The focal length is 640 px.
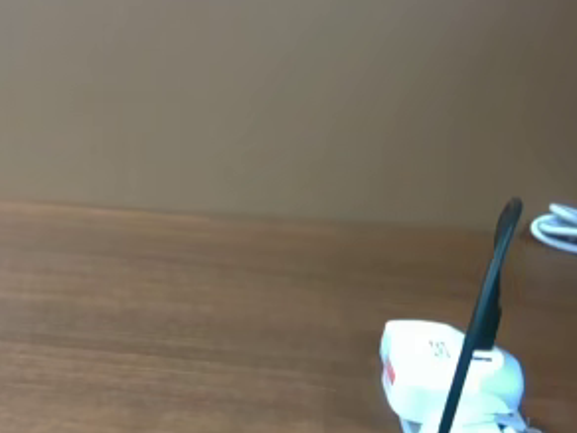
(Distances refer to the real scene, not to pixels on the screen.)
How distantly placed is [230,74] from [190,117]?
0.179ft

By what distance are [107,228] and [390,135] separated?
27.9cm

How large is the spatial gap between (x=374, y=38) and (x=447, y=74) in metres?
0.076

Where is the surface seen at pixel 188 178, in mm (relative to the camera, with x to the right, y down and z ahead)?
(-99, -37, 623)

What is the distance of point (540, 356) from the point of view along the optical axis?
0.474 m

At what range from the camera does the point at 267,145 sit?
2.022ft

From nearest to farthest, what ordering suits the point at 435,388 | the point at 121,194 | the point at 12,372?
1. the point at 435,388
2. the point at 12,372
3. the point at 121,194

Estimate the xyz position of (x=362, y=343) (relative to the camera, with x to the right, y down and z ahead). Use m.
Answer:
(0.051, 0.090, 0.463)

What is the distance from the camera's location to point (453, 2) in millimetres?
580

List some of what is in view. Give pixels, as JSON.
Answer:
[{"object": "charger cable", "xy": [451, 410]}]

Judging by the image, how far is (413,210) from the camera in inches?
25.89

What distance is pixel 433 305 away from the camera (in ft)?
1.721

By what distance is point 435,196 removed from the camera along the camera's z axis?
0.653 metres

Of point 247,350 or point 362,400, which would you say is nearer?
point 362,400

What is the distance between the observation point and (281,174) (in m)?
0.630

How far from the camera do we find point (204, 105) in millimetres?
595

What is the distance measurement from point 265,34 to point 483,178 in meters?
0.253

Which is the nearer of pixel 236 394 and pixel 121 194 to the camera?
pixel 236 394
